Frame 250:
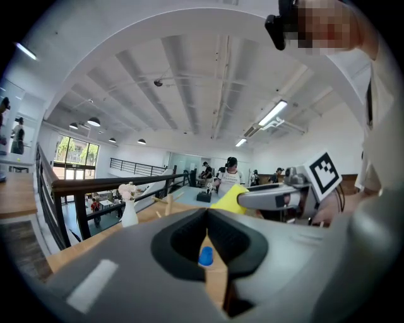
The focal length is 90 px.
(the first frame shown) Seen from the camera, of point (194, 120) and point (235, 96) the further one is point (194, 120).
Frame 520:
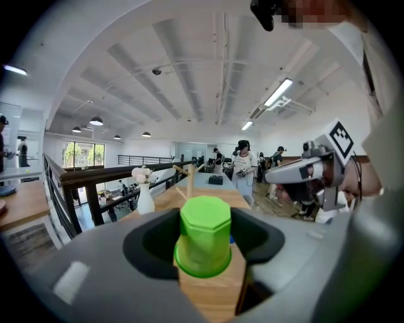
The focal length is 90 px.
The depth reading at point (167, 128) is 19 ft.
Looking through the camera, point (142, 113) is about 15 ft away.
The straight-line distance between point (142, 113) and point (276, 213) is 23 ft.
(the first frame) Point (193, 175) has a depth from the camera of 12 ft.
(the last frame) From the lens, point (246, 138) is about 18 ft away.
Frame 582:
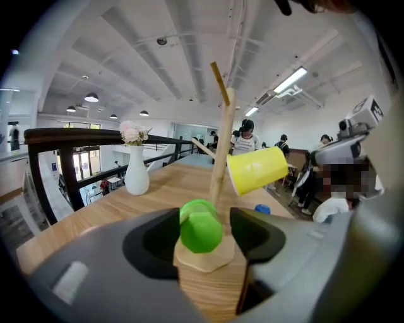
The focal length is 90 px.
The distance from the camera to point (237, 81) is 9 ft.
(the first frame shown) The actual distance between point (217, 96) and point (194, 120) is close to 7 ft.
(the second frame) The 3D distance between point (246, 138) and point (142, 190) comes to 20 ft.
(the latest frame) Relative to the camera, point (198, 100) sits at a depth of 16 ft.
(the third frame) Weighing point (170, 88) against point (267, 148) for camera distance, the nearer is point (267, 148).
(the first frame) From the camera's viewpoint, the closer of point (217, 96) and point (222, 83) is point (222, 83).
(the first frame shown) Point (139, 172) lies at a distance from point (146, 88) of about 17 ft.
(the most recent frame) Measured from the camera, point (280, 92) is 6 ft away.
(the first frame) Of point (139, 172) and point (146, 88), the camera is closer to point (146, 88).
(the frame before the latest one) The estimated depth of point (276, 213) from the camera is 6 ft.
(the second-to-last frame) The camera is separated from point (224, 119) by 17 ft.
